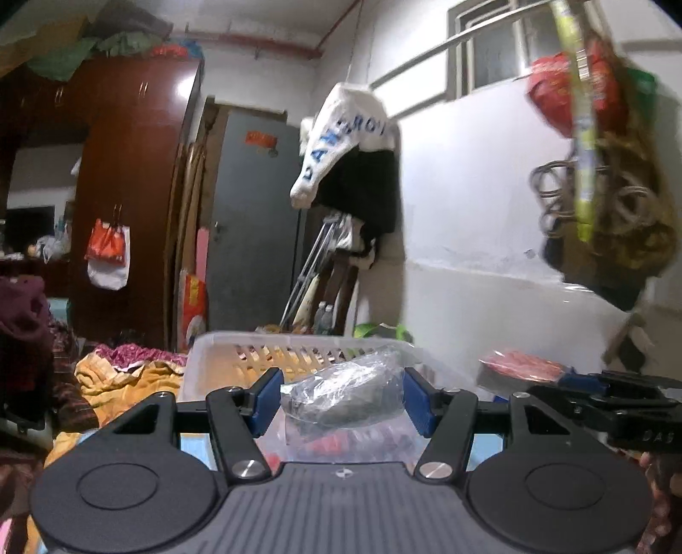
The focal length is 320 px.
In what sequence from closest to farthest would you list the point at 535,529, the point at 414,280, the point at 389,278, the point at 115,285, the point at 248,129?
the point at 535,529 → the point at 414,280 → the point at 389,278 → the point at 115,285 → the point at 248,129

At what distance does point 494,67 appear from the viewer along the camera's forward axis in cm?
89.0

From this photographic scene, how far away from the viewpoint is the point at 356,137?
1.196 meters

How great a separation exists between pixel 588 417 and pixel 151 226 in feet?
7.826

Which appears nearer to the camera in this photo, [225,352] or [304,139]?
[225,352]

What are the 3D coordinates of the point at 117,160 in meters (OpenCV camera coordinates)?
(-1.590, -1.009, 1.676)

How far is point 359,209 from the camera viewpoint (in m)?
1.278

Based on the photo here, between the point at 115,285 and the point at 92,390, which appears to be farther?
the point at 115,285

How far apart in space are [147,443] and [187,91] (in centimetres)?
257.0

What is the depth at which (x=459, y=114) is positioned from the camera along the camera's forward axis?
1.004 meters

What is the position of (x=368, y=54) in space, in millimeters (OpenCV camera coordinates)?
(185, -1667, 1651)

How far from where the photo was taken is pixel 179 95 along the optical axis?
174.3 centimetres

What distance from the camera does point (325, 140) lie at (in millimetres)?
1119

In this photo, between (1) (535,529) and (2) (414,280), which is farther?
(2) (414,280)

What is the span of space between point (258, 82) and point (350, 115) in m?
1.971

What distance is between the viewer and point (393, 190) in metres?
1.360

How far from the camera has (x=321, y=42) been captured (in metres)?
2.169

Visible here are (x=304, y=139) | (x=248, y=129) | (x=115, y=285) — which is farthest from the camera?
(x=248, y=129)

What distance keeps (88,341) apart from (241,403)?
1414 millimetres

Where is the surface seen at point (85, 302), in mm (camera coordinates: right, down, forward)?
(-1862, -2, 1762)

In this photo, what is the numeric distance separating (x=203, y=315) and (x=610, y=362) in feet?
8.373

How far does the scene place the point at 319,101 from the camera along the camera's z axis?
238.7 cm

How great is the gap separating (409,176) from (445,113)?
0.330 m
